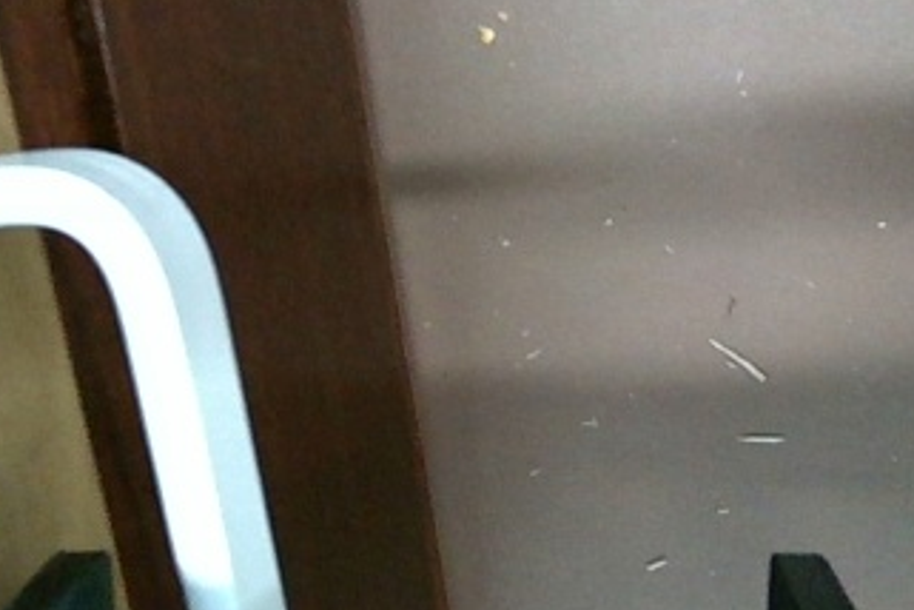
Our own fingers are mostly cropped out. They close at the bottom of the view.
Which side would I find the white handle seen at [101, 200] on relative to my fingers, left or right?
Left.
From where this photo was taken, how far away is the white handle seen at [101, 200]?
Roughly 5.2 in.
